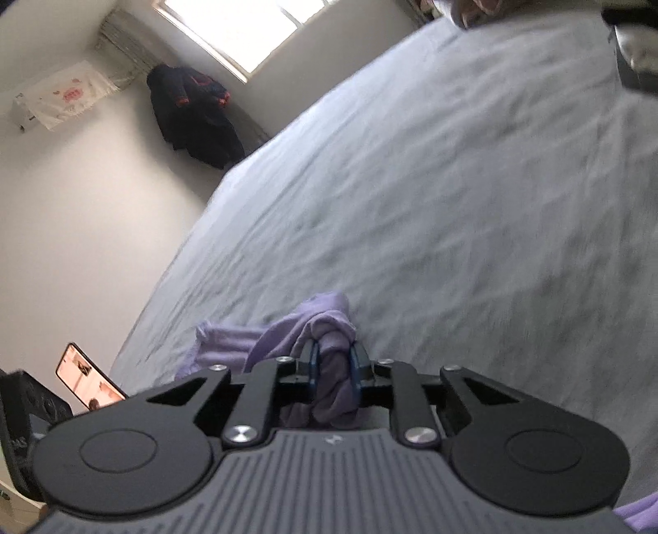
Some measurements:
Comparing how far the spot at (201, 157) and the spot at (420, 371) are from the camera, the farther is the spot at (201, 157).
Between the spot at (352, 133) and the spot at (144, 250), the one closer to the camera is the spot at (352, 133).
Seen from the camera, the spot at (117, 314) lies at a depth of five feet.
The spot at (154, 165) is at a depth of seven feet.
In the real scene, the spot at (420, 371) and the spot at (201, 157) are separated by eight feet, point to point.
